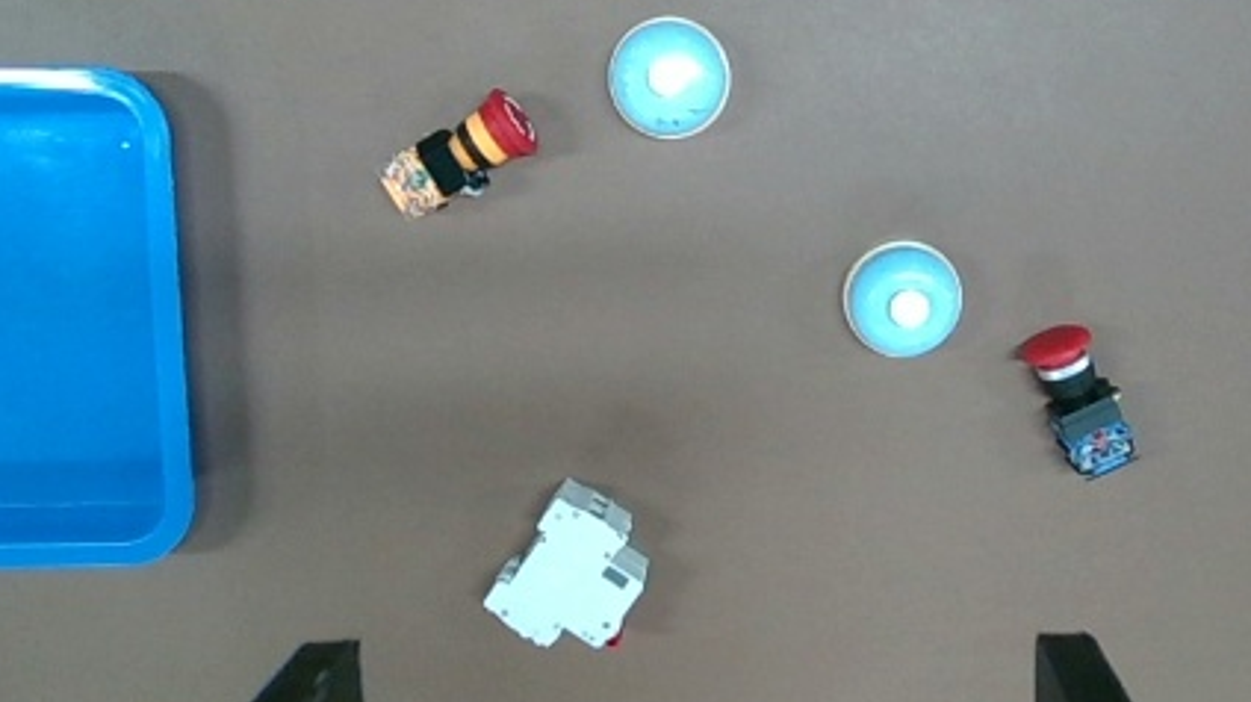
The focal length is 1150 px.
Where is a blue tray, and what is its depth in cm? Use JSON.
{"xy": [4, 305], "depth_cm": 62.0}
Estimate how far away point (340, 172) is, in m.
0.615
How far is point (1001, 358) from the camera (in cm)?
63.4
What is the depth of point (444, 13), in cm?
60.6
